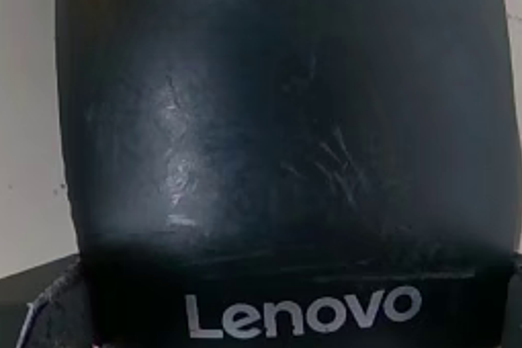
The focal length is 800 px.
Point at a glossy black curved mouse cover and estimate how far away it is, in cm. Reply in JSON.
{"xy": [289, 136], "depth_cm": 8.6}
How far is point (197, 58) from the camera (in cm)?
8.9
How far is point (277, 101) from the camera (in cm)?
8.6
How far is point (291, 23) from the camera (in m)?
0.088
